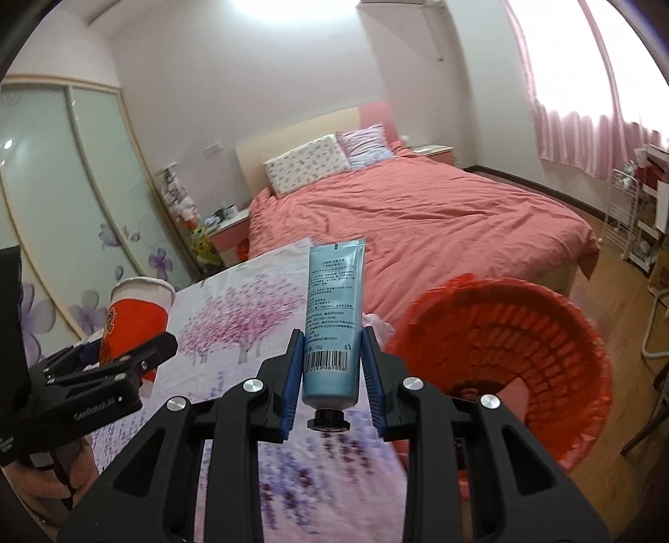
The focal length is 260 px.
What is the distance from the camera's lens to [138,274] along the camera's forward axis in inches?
58.47

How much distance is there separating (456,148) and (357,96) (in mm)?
1317

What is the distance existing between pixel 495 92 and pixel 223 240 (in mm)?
3086

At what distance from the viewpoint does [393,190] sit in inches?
56.96

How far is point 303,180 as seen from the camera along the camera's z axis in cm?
201.5

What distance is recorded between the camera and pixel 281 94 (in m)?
1.909

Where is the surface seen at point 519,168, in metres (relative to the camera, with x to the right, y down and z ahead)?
(1.957, -1.097, 2.044)

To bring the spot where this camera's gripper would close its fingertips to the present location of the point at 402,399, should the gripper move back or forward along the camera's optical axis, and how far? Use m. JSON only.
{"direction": "back", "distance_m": 0.060}

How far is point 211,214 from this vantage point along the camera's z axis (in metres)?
2.262

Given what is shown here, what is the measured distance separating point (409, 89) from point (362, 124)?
736 mm

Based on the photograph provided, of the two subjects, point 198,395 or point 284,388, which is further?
point 198,395

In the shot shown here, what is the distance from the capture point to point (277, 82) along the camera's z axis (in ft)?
6.031

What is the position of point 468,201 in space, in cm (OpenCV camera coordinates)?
(62.7, -33.4, 106.3)

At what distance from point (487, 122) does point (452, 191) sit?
6.302 ft

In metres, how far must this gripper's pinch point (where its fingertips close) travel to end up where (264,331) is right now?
0.254

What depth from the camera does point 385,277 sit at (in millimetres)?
788

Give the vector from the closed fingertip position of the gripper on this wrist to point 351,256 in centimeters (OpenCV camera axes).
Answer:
(0.9, -4.6, 1.9)

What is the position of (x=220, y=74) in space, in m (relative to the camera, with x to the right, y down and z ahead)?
(-1.030, -1.803, 1.665)

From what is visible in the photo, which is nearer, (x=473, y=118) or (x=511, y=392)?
(x=511, y=392)

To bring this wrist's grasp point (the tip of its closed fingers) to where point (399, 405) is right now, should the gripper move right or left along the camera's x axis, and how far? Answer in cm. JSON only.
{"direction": "right", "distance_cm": 1.8}

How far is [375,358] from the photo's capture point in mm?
89

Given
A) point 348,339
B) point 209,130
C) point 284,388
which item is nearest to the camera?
point 284,388

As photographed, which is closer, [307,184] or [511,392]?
[511,392]

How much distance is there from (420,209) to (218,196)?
6.219 ft

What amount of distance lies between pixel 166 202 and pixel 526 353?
2.545 m

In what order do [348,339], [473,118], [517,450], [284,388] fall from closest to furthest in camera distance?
[517,450] < [284,388] < [348,339] < [473,118]

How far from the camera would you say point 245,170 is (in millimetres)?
2081
